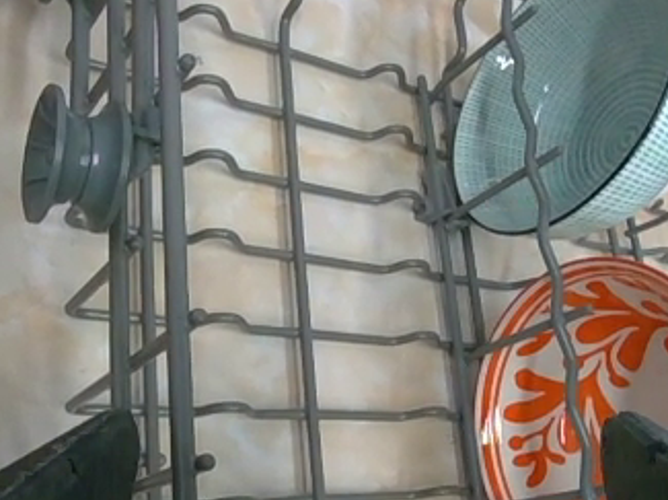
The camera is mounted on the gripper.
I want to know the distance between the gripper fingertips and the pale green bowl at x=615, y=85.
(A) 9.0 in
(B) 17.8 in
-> (A) 9.0 in
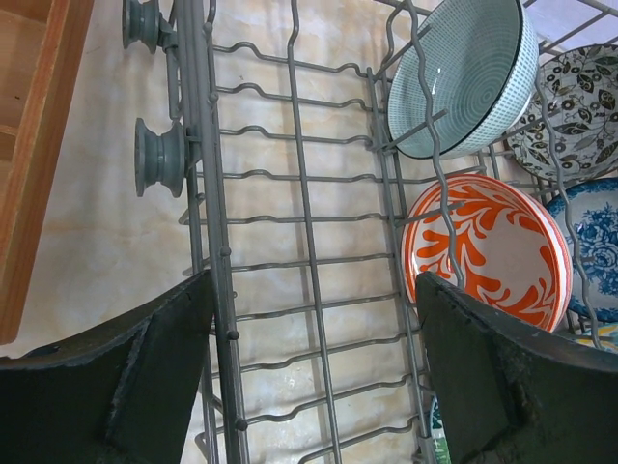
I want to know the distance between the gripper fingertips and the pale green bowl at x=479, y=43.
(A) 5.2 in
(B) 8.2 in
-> (B) 8.2 in
